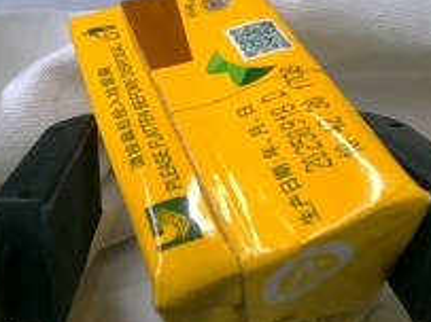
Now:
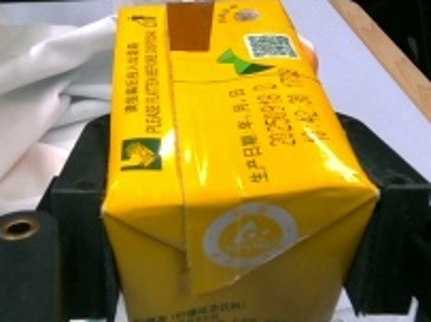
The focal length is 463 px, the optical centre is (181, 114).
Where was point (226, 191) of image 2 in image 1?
moved
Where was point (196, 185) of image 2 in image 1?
moved
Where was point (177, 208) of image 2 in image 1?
moved
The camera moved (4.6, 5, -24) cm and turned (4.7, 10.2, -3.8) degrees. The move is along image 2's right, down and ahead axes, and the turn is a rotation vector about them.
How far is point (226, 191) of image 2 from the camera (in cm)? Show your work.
In image 1: it moved, so can't triangulate
Depth by eye ≈ 6.0 cm
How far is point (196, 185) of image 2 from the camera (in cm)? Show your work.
In image 1: it moved, so can't triangulate
Depth by eye ≈ 6.0 cm
